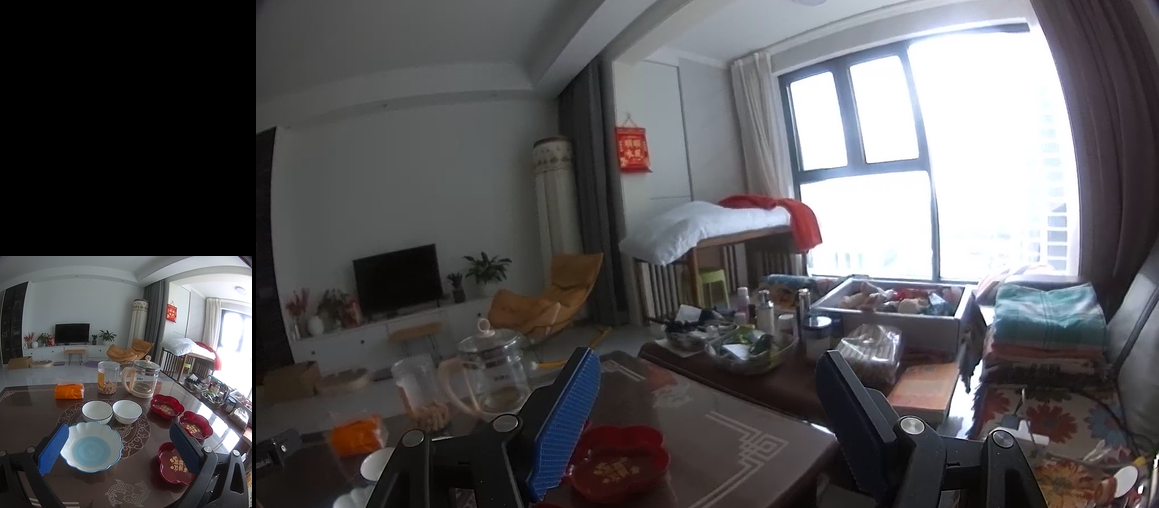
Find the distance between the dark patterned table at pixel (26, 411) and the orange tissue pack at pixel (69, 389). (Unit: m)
Approx. 0.25 metres.
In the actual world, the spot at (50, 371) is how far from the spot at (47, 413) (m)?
Approx. 2.04 metres.
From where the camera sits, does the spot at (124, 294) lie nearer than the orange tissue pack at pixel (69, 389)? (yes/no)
No.
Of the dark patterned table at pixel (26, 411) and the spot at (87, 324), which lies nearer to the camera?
The dark patterned table at pixel (26, 411).
